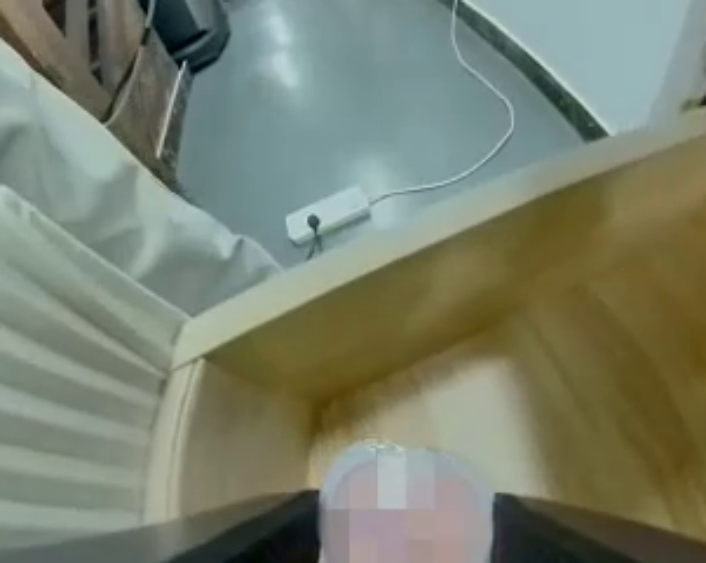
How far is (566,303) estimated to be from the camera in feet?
0.582

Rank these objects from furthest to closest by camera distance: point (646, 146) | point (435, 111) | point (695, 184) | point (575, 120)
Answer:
point (435, 111) → point (575, 120) → point (695, 184) → point (646, 146)

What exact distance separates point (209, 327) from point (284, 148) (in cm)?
120.1

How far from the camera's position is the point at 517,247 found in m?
0.128

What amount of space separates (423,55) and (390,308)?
1.555 metres

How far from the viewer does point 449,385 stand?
0.178 meters

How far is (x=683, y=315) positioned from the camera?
14.9 centimetres

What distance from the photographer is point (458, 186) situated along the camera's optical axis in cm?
95.0

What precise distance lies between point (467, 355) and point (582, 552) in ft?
0.455

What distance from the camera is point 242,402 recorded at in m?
0.135

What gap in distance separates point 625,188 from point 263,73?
5.828 feet

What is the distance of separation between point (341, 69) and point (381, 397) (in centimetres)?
154.2

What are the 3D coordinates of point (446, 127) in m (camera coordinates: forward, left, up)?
(1.081, -0.288, 0.498)

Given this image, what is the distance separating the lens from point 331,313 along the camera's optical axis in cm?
12.1

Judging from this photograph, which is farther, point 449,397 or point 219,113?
point 219,113

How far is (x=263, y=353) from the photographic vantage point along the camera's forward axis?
127mm

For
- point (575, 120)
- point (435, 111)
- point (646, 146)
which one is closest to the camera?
point (646, 146)

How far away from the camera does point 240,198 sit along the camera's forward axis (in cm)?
113.8

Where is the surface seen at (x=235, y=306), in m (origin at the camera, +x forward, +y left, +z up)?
(0.117, 0.039, -0.008)

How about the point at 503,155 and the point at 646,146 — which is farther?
the point at 503,155

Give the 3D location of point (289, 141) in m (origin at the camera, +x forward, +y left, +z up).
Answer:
(1.219, 0.224, 0.484)

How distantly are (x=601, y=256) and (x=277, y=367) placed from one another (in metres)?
0.173
